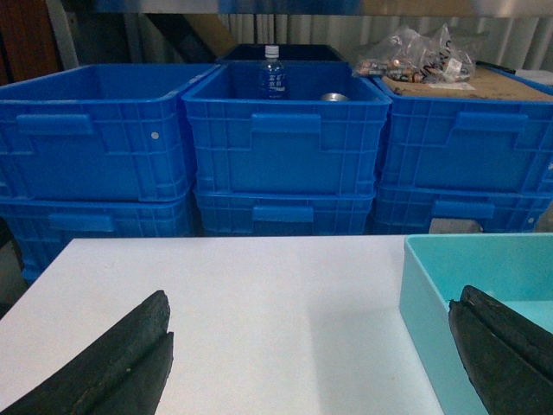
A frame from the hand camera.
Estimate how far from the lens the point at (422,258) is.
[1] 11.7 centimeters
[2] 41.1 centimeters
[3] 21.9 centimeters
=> [2]
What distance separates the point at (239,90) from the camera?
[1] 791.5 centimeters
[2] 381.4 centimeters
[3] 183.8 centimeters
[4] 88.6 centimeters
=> [4]
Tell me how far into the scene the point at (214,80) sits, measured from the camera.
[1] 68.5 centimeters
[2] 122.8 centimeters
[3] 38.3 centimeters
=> [1]
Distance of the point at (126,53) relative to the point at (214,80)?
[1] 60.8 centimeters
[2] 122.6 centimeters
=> [1]
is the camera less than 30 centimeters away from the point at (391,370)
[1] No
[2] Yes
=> [1]
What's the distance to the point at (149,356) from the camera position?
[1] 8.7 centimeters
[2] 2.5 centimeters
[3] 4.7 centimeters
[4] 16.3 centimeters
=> [1]
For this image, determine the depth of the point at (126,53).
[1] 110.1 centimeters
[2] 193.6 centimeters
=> [1]
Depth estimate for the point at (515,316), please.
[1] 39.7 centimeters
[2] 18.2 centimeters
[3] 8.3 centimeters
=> [3]
